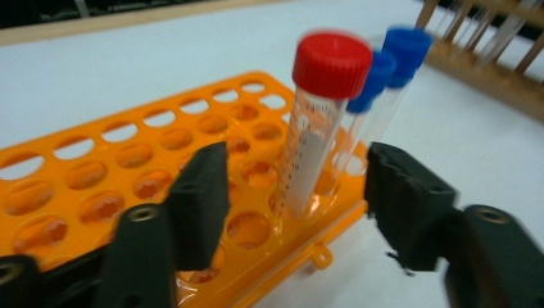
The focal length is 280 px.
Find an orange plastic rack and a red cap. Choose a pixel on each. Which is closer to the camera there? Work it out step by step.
Orange plastic rack: at (99, 168), depth ≈ 13.7 cm
Red cap: at (332, 60), depth ≈ 7.0 cm
Depths: 7.0 < 13.7
Answer: red cap
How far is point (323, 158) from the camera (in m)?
0.099
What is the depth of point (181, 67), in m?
0.293
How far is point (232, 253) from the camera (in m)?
0.110
